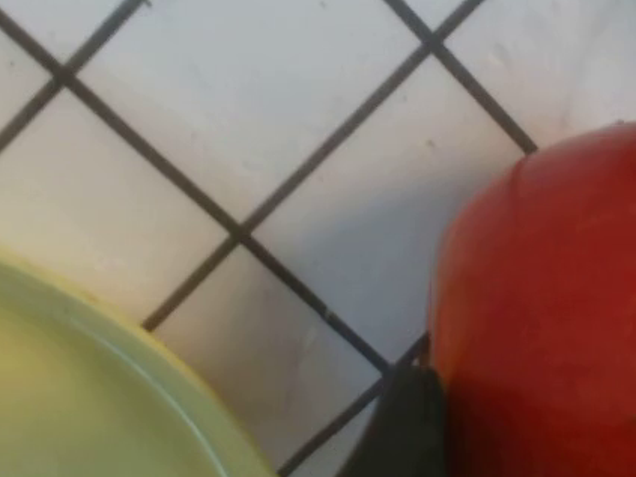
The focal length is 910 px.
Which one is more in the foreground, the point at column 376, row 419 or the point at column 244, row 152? point at column 376, row 419
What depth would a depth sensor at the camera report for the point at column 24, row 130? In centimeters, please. 15.8
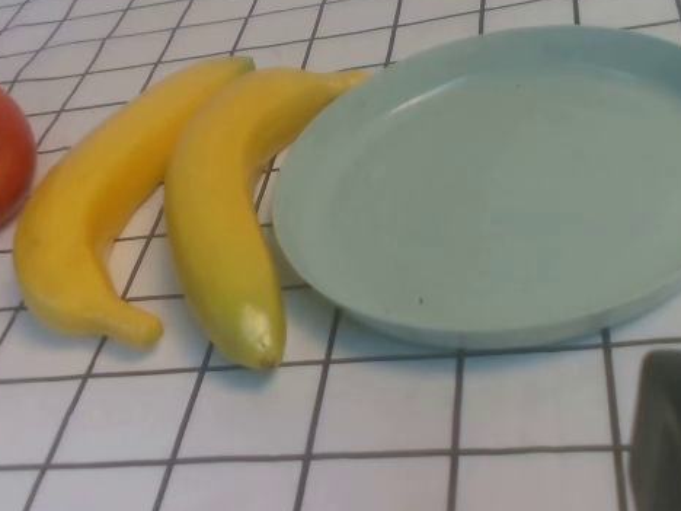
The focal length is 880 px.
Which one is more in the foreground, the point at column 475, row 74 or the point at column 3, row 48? point at column 475, row 74
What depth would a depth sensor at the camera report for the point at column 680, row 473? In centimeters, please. 9.5
